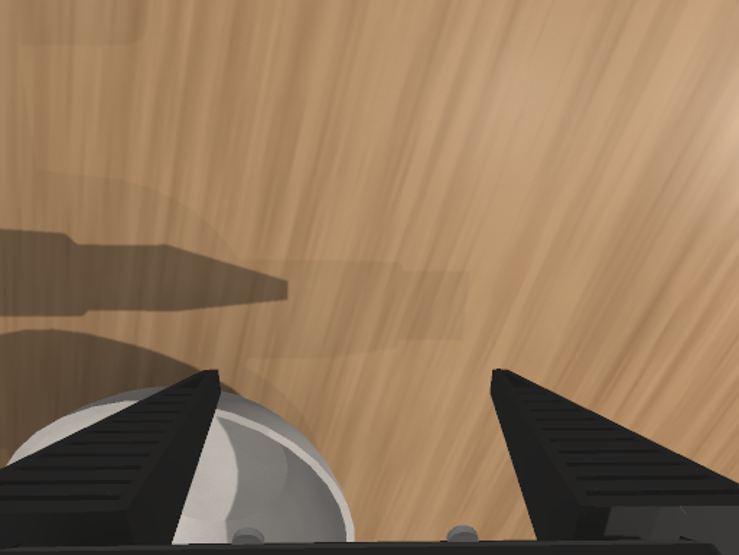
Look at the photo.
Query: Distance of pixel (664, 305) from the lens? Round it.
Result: about 19 centimetres
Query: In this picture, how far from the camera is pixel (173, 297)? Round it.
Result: about 18 centimetres
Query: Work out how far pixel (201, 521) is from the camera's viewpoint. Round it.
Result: about 23 centimetres
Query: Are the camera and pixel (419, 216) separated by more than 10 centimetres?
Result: yes
